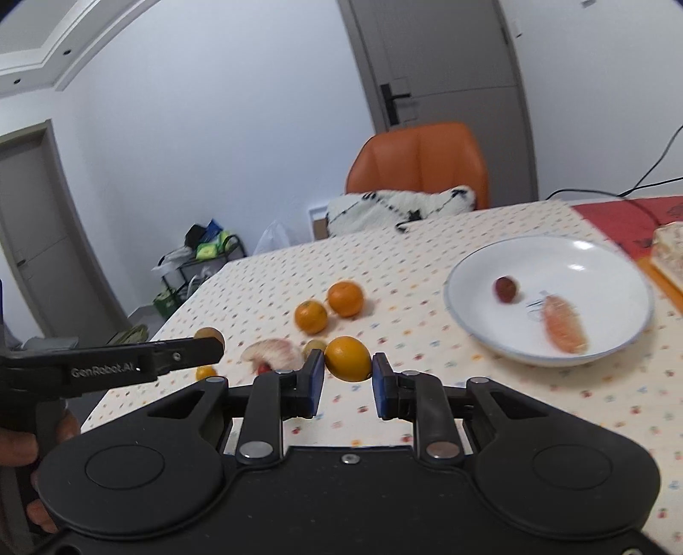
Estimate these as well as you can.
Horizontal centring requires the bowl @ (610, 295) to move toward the left.
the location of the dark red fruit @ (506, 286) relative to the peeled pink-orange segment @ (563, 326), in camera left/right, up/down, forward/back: 2 cm left, 3 cm up and 7 cm forward
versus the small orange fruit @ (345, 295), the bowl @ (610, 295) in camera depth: closer
